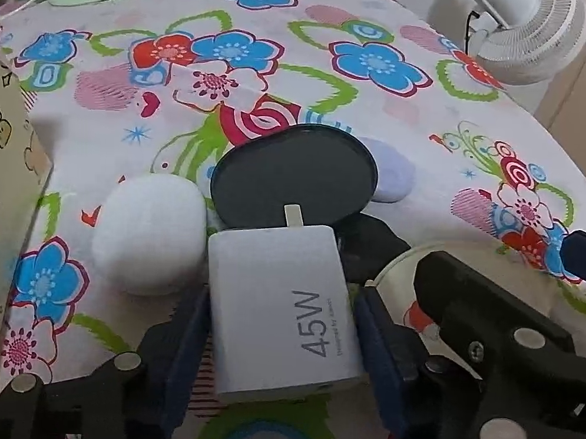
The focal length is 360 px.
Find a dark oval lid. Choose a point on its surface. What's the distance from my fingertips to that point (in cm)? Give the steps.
Where the fingertips would meet: at (278, 294), depth ≈ 13.1 cm
Dark oval lid: at (292, 180), depth ≈ 15.3 cm
Forward = object depth - fingertip depth = 15.3 - 13.1 = 2.2 cm
Right of the fingertips ≈ 0.6 cm
Down from the fingertips ≈ -4.3 cm
Distance = √(forward² + right² + down²) = √(2.2² + 0.6² + (-4.3)²) = 4.9 cm
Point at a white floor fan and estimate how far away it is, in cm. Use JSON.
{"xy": [529, 22], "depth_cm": 49.6}
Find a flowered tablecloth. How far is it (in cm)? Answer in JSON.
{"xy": [275, 66], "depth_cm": 24.7}
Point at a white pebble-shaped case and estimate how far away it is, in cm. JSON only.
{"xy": [151, 233], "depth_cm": 12.9}
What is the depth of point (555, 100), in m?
0.918
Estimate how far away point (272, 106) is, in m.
0.214
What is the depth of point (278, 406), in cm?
11.0
